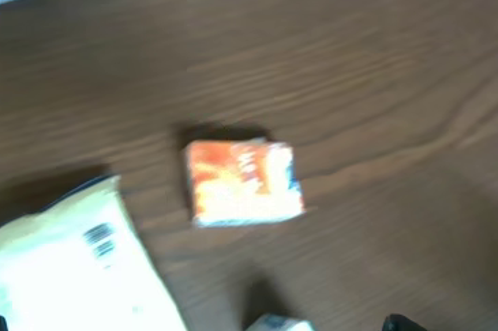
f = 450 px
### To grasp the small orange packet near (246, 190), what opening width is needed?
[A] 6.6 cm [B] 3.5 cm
[A]

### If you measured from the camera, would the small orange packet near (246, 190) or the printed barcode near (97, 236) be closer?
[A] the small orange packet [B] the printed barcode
[B]

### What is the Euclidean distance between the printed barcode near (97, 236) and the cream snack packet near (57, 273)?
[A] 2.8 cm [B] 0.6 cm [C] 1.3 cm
[A]

